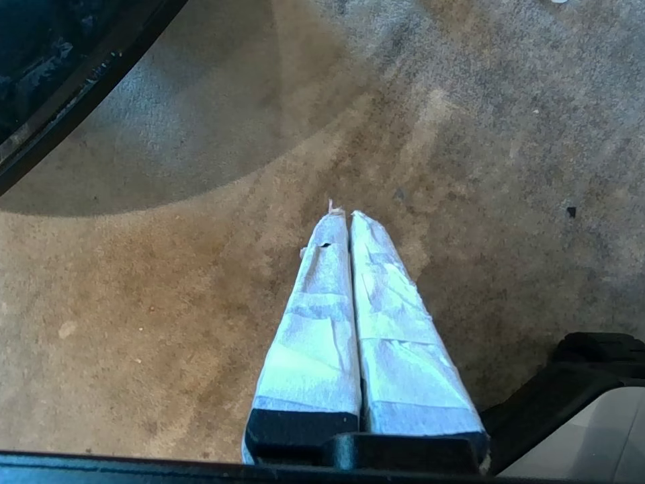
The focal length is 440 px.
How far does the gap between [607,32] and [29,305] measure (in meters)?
0.88

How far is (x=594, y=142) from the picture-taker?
0.60 m

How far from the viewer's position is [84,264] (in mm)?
592

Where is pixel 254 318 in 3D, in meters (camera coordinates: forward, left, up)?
(0.593, 0.093, -0.106)

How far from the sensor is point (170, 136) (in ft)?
1.96

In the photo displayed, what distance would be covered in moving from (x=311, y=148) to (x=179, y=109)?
192mm

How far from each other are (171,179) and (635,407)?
566 mm

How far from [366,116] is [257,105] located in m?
0.15

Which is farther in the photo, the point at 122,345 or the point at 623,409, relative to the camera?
the point at 122,345

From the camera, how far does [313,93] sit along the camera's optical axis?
1.973ft

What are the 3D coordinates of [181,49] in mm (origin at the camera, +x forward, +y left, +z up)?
(602, 197, 268)

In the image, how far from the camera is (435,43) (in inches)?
23.81

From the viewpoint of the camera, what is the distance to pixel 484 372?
0.60 m

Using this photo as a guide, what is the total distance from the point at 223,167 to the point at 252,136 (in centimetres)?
5.9

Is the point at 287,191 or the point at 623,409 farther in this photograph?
the point at 287,191

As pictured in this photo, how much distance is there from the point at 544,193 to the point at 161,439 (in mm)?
623

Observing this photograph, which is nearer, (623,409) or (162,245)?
(623,409)

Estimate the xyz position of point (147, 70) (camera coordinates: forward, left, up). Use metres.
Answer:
(0.599, 0.244, 0.239)

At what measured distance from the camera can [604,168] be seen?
1.979 ft

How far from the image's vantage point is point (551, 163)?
1.977 feet

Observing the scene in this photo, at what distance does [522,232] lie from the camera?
1.969 feet
